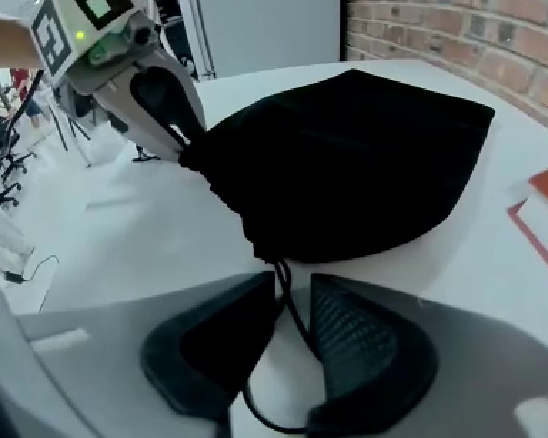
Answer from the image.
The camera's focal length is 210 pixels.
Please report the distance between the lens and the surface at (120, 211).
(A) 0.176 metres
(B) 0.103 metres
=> A
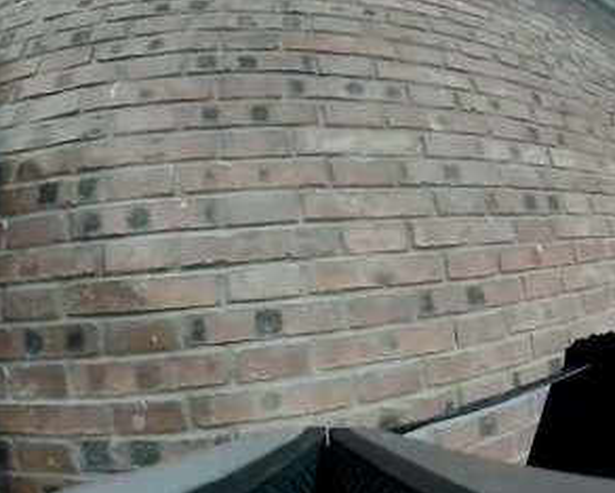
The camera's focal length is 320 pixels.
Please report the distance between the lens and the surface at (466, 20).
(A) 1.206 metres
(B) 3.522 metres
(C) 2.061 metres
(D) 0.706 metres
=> D
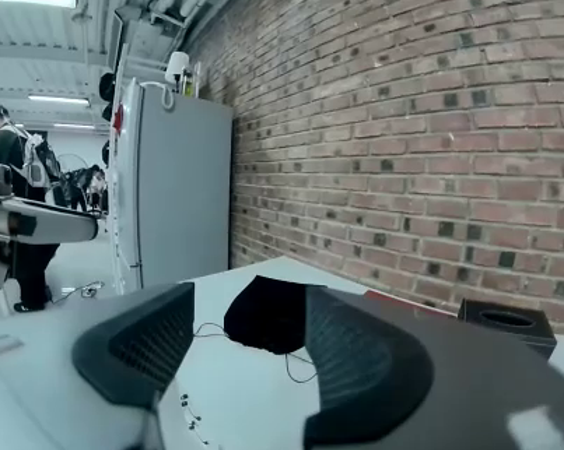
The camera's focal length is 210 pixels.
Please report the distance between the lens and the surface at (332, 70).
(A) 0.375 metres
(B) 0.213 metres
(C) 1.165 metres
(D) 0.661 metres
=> D
